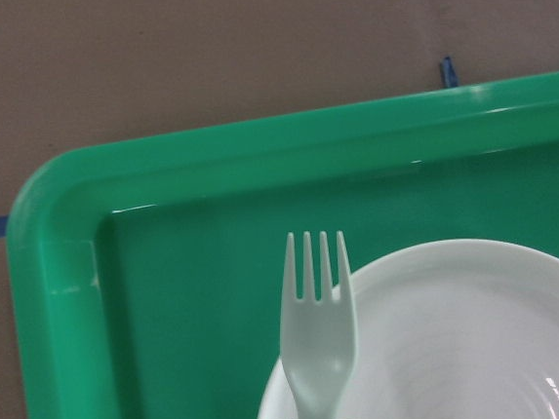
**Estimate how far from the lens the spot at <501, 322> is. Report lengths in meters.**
0.205

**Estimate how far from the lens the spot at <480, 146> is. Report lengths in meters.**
0.216

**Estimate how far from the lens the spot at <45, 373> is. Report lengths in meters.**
0.175

